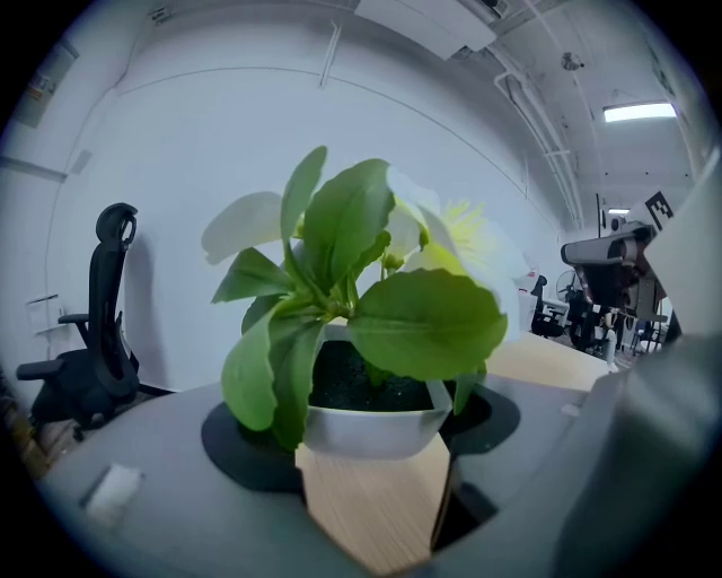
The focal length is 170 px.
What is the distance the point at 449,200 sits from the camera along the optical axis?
105.2 cm

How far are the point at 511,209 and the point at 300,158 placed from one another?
81.67 inches

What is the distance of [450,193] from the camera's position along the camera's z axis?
1.048 meters

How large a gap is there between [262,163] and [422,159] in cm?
94.0

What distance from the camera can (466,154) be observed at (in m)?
1.055

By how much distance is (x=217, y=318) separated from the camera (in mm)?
677

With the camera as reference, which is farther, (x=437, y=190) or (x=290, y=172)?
(x=437, y=190)

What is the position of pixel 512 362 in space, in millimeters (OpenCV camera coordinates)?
(432, 220, 371)

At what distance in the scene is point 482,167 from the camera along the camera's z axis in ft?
3.758

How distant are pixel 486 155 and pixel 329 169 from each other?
154.9cm

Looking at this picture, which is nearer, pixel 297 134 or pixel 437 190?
pixel 297 134

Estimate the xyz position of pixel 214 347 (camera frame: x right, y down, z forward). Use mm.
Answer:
(-767, 314, 690)

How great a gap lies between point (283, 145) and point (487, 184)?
1.639m

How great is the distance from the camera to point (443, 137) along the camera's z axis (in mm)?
952

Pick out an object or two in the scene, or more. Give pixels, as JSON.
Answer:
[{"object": "pot", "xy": [371, 425]}]

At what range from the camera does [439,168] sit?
0.980 m

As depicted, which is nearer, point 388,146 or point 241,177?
point 241,177

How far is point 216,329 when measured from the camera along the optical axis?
681 millimetres
